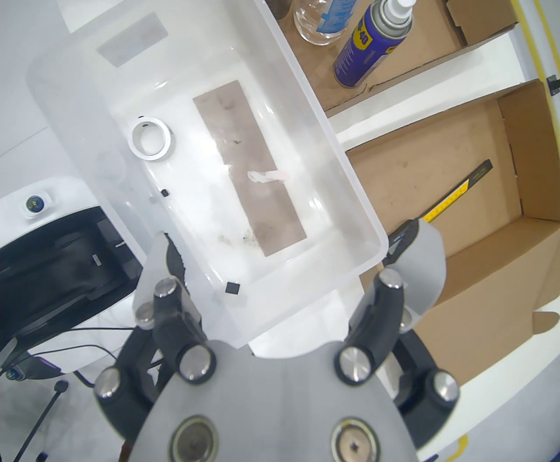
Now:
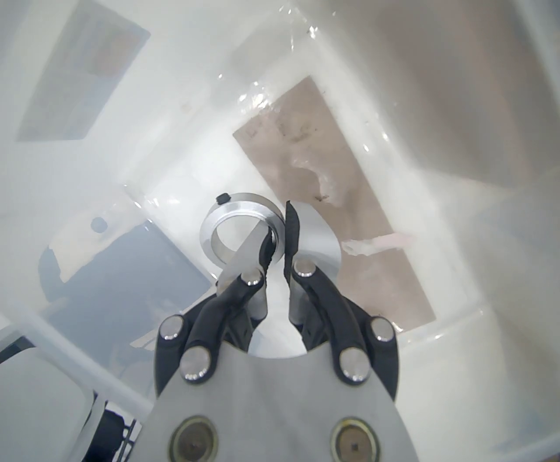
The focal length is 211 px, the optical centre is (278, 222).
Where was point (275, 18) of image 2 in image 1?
[224, 51]
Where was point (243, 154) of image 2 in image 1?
[196, 110]
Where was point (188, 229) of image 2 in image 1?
[149, 150]
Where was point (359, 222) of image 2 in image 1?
[258, 161]
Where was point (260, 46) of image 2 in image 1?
[215, 61]
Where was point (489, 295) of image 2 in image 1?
[336, 220]
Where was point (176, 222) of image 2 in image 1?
[142, 144]
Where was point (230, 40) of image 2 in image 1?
[201, 54]
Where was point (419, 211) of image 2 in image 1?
[291, 159]
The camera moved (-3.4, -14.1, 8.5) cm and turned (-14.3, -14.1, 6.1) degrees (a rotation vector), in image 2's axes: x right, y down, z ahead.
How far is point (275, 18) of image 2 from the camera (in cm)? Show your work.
In image 1: (224, 51)
Lens distortion: too large to triangulate
Depth ≈ 11.3 cm
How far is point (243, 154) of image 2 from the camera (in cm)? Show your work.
In image 1: (196, 110)
Lens distortion: small
Corrected for the turn = (196, 110) rotated by (14.3, 14.1, -6.1) degrees = (228, 51)
Shift in y = 51 - 154 = -103 px
Pixels from centre = 51 - 222 = -171 px
Depth = (focal length * move down - pixels from centre * move ahead) / shift = (211 * (-14.1) - (-171) * 8.5) / (-103) = (-2975.1 - (-1453.5)) / (-103) = -1521.6 / (-103) = 14.8 cm
